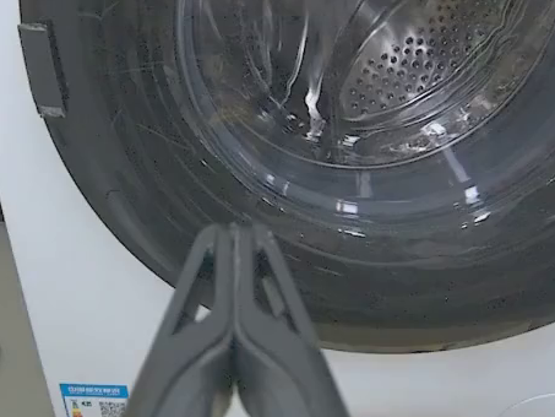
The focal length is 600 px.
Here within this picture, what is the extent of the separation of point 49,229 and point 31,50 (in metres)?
0.167

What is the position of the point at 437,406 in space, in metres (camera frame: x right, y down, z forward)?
(0.153, 0.193, 0.591)

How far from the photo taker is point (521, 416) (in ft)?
1.957

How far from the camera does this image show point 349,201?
508 millimetres

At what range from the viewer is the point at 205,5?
0.428m

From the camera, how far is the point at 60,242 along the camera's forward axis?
0.496 metres

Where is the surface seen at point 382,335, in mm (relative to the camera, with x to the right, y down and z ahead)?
(83, 102, 488)

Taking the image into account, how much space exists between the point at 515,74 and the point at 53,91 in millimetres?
343

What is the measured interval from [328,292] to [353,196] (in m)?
0.085

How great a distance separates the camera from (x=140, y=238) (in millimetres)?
458

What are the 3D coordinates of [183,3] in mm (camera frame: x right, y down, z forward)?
(-68, -144, 419)

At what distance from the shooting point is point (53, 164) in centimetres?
45.6

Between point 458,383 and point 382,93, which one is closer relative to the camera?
point 382,93

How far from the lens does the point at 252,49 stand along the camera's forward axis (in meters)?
0.459

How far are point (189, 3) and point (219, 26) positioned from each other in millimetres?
30

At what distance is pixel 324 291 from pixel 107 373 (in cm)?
24.1

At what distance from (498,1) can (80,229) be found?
368 mm

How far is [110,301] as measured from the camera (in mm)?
528

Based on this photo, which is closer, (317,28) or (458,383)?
(317,28)

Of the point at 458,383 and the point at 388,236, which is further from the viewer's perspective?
the point at 458,383

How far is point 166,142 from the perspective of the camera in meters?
0.442
